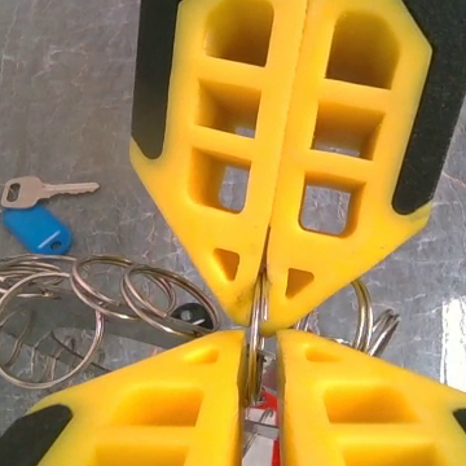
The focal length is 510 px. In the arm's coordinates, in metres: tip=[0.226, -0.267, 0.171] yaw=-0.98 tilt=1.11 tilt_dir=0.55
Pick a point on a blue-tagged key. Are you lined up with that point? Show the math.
Blue-tagged key: at (39, 228)
Where the gripper would land if lowered straight down: (261, 352)
Error right in the image: about -0.110 m
Error up in the image: about 0.112 m
Image right, in the arm's axes = (cos(yaw), sin(yaw)) = (cos(-0.98), sin(-0.98)) = (0.557, -0.830)
Image up, in the arm's axes = (-sin(yaw), cos(yaw)) = (0.830, 0.557)
Move = error right * image right + error up * image up = -0.110 * (0.557, -0.830) + 0.112 * (0.830, 0.557) = (0.032, 0.154) m
Goal = tip + move = (0.226, -0.267) + (0.032, 0.154) = (0.258, -0.113) m
Length of the move = sqrt(0.032^2 + 0.154^2) = 0.157 m
Lined up (within 0.02 m)? 0.157 >= 0.02, so no
